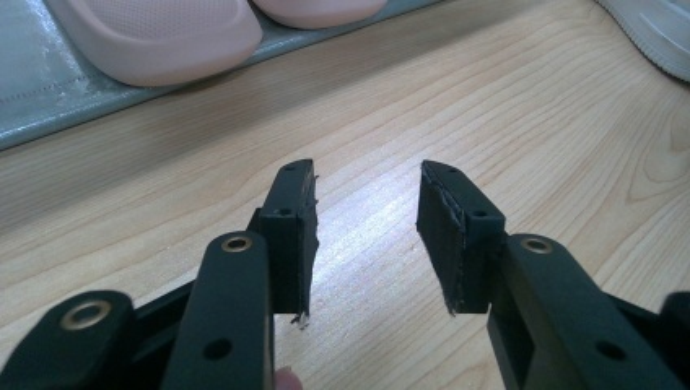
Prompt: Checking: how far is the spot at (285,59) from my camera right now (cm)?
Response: 22.3

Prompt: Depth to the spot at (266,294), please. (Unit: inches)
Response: 2.5

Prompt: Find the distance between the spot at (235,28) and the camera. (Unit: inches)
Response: 7.0

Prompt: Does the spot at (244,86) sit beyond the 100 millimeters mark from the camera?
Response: Yes

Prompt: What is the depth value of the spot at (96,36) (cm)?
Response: 16.2

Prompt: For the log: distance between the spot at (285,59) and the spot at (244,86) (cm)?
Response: 3.7

